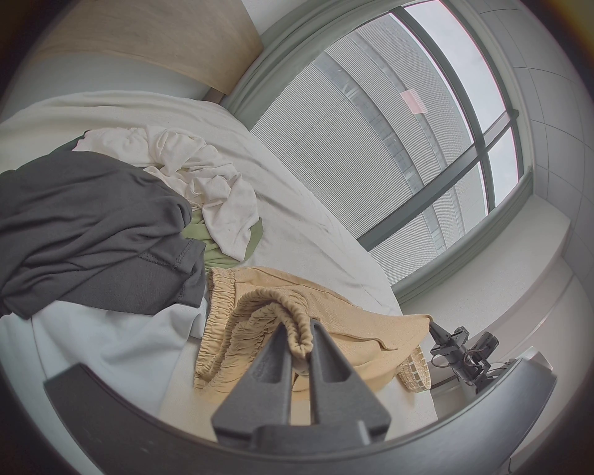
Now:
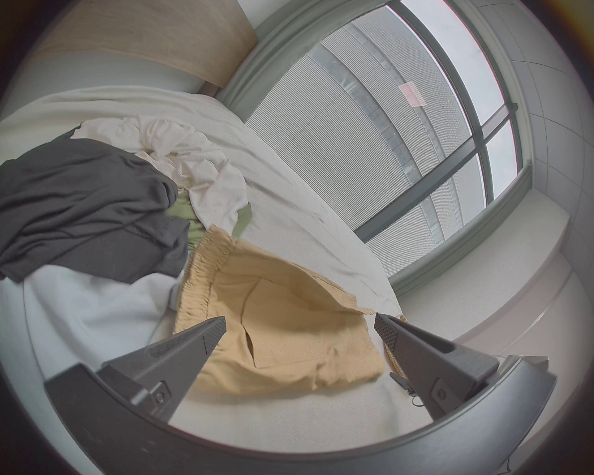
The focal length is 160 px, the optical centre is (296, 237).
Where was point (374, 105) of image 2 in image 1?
[378, 115]
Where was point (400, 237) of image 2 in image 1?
[402, 246]
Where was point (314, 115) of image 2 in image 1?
[319, 124]
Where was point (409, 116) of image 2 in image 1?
[410, 123]
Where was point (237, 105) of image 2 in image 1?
[242, 112]
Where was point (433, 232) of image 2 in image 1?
[435, 237]
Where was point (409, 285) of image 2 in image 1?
[411, 293]
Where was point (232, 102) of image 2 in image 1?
[237, 110]
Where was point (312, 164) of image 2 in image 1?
[316, 173]
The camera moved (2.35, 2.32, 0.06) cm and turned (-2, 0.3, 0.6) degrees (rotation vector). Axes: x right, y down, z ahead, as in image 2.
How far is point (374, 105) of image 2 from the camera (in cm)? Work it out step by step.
Same point in image 1: (378, 115)
Lens distortion: too large to triangulate
Estimated depth ~ 87.5 cm
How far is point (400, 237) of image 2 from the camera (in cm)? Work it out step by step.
Same point in image 1: (402, 246)
Lens distortion: too large to triangulate
Estimated depth ~ 144.5 cm
